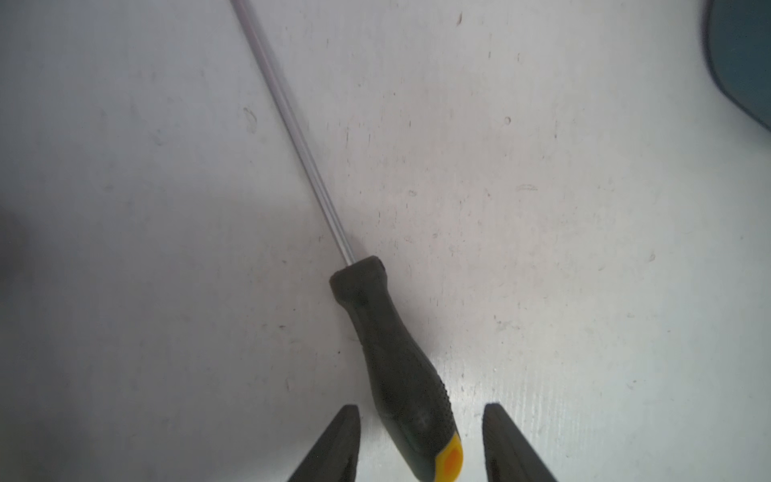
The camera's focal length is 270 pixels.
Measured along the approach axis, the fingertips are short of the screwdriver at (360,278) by 2cm.
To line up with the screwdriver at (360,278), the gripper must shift left.
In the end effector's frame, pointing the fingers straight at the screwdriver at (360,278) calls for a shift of 2cm to the left and 4cm up.
